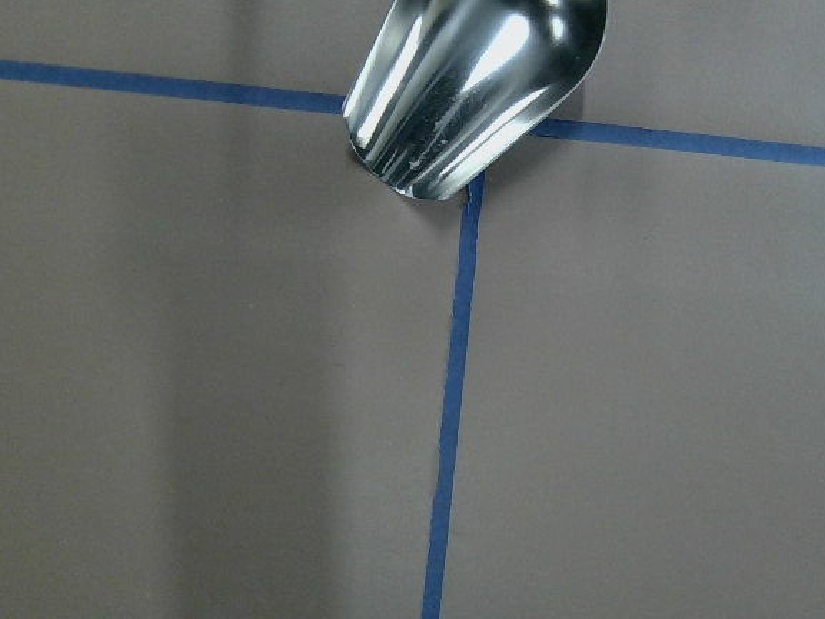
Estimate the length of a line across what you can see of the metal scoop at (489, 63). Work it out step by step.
Real span: about 9.7 cm
Edge pixels: (389, 11), (563, 102)
Apparent span = sqrt((563 - 389)^2 + (102 - 11)^2) = 196 px
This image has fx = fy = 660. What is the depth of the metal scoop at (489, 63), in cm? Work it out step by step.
Depth = focal length * real span / apparent span = 660 * 9.7 / 196 = 32.7 cm
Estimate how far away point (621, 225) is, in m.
0.361
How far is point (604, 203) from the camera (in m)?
0.360
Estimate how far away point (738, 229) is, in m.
0.364
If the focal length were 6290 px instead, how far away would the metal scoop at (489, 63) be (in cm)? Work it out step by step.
Depth = focal length * real span / apparent span = 6290 * 9.7 / 196 = 311.3 cm
